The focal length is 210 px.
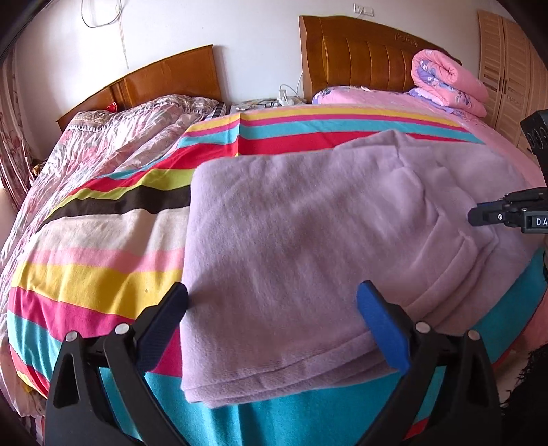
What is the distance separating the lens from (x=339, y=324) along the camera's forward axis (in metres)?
0.105

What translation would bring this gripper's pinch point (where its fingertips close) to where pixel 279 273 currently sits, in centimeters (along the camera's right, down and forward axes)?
(0.4, -0.5, -0.3)

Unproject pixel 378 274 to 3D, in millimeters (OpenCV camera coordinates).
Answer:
(71, 33, 128)

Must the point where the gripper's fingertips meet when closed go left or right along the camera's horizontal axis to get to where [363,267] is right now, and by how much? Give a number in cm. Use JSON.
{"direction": "right", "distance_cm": 6.1}

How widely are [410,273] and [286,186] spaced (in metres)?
0.121

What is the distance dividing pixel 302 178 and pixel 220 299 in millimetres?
125

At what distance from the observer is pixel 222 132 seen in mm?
371

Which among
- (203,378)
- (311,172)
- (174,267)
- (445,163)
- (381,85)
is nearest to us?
(203,378)

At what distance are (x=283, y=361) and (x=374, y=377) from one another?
0.064 meters

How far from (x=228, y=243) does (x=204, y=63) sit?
4.955 ft

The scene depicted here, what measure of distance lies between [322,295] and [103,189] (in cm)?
38.9

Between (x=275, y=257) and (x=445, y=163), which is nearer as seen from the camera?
(x=275, y=257)

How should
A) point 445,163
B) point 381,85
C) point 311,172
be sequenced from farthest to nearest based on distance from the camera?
point 381,85
point 445,163
point 311,172

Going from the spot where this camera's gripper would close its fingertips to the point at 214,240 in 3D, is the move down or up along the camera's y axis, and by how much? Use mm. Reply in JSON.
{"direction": "up", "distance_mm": 25}

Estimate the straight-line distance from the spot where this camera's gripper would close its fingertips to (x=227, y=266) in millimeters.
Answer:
30

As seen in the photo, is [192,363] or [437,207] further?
[437,207]

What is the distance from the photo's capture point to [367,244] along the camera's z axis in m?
0.143

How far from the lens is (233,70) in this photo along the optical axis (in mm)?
1182

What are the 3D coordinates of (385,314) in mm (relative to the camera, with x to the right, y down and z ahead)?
(48, 38, 75)

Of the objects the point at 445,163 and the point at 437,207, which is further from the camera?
the point at 445,163

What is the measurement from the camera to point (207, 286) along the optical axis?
0.120 meters

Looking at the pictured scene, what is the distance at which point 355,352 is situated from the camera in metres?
0.087

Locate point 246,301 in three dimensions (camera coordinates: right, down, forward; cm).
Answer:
(-1.5, 4.3, 11.5)

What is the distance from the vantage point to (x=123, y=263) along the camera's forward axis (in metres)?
0.168

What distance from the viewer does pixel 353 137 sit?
0.321m

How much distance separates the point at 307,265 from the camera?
0.432ft

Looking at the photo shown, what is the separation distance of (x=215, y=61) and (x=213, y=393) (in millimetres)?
1646
